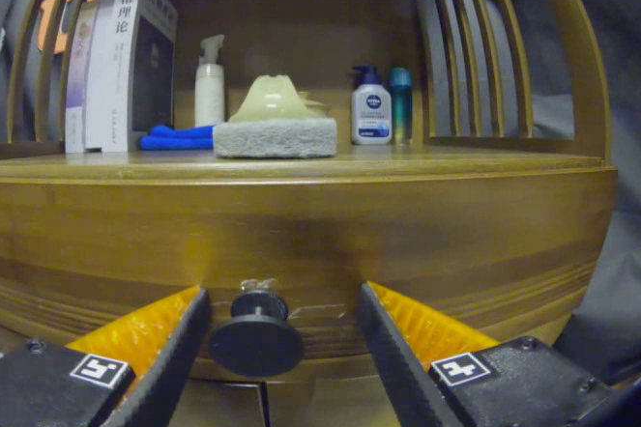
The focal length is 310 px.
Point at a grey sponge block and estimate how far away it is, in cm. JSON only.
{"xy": [266, 137], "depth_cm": 16.7}
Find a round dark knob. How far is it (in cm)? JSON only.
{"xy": [253, 340], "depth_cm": 9.8}
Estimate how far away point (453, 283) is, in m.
0.146
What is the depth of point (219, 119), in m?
0.435
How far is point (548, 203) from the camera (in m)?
0.142
